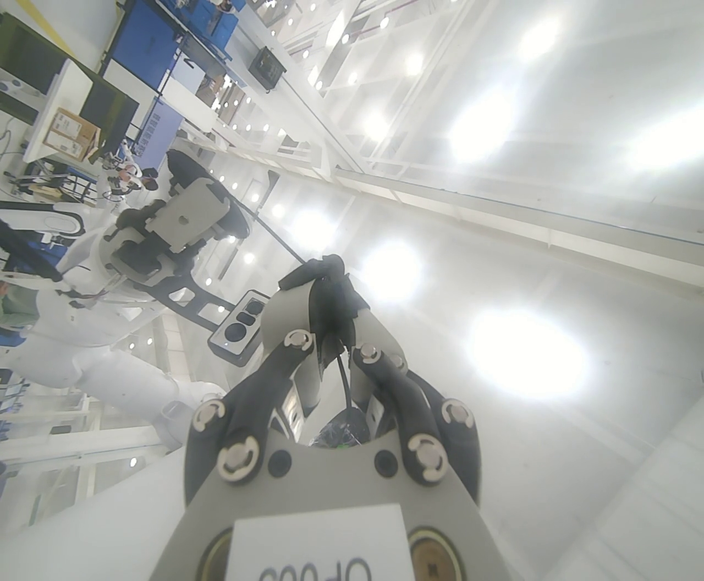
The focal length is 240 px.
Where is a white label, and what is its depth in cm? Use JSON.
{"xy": [363, 543], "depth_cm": 4.7}
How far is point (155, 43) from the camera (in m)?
4.29
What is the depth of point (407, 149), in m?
5.63
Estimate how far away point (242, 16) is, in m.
4.26
